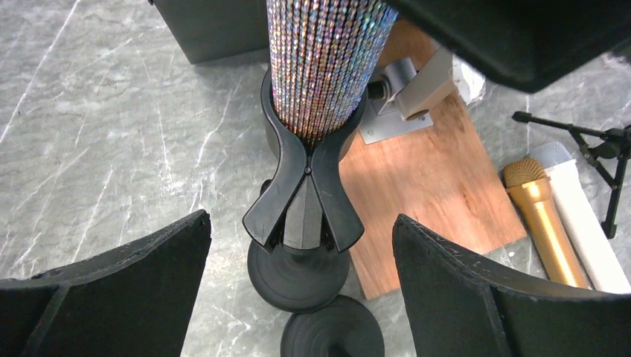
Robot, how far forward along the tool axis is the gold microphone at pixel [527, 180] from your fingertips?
About 16.5 centimetres along the axis.
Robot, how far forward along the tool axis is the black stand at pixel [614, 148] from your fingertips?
About 20.0 centimetres along the axis.
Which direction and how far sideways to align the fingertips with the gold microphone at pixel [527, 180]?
It comes to 26.2 centimetres to the right.
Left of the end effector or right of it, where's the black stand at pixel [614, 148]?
I'd say right.
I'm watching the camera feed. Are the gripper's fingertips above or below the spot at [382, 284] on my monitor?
In the frame, the gripper's fingertips are above the spot at [382, 284].
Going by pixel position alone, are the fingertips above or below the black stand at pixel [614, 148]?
The fingertips appear below the black stand at pixel [614, 148] in the picture.
